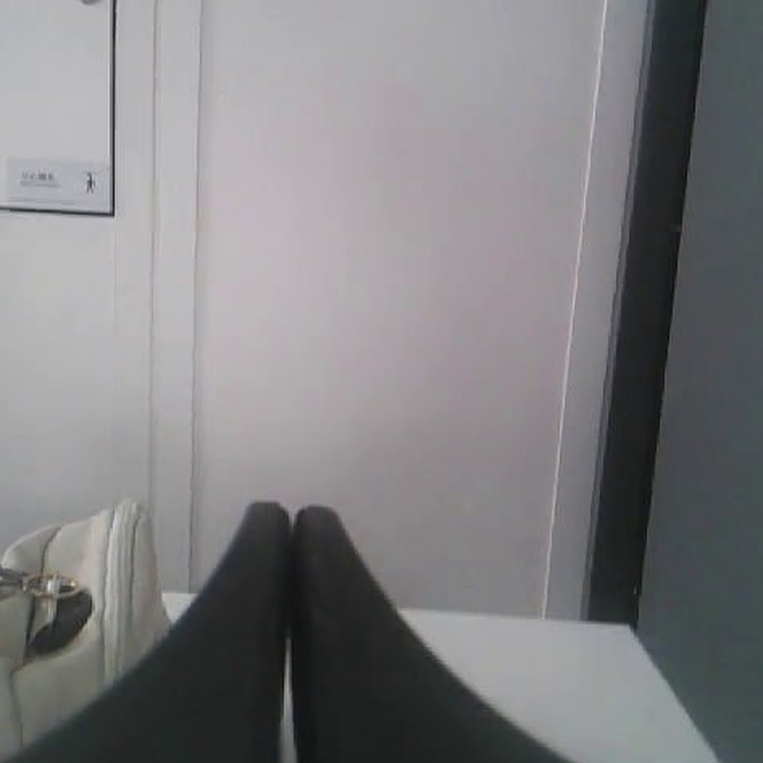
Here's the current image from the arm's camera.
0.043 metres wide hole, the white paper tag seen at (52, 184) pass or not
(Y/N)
N.

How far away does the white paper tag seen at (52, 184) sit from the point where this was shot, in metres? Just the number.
1.115

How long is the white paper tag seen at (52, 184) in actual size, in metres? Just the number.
0.148

